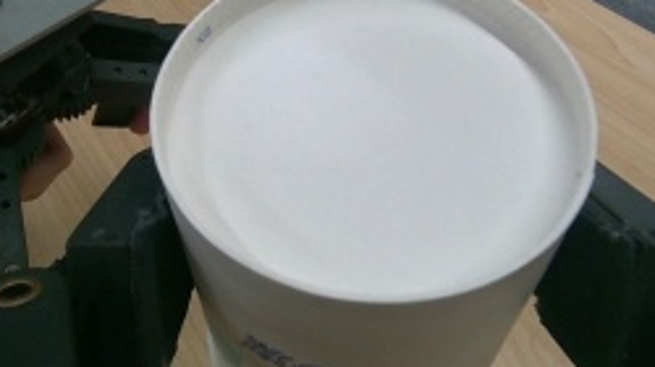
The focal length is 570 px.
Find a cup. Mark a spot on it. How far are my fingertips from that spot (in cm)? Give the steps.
Where the fingertips would meet: pixel (350, 179), depth ≈ 11.2 cm
Cup: pixel (373, 114), depth ≈ 7.5 cm
Forward = object depth - fingertip depth = 7.5 - 11.2 = -3.7 cm
Right of the fingertips ≈ 0.0 cm
Down from the fingertips ≈ -1.1 cm
Total distance = √(forward² + right² + down²) = √((-3.7)² + 0.0² + (-1.1)²) = 3.9 cm
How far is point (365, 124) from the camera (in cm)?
7.4
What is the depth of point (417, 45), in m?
0.082
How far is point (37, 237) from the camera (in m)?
0.355
